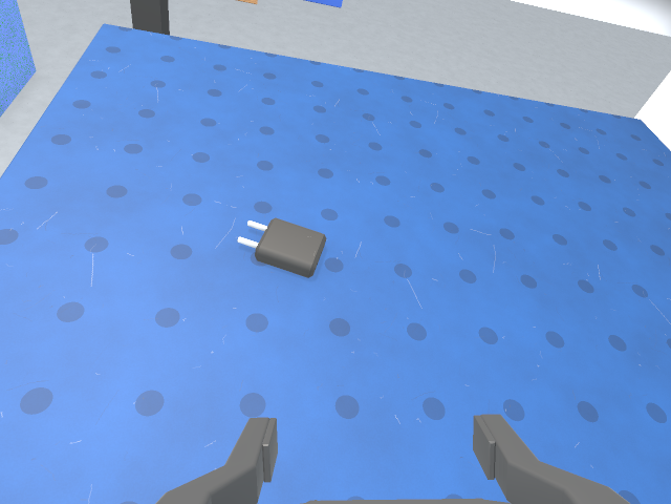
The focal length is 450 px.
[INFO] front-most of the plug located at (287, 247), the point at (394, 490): the point at (394, 490)
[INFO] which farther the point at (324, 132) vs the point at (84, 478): the point at (324, 132)
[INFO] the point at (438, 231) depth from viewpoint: 0.395 m
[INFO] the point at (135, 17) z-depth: 1.387 m
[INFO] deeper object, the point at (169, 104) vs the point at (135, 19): the point at (135, 19)
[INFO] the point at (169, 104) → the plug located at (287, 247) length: 0.219 m
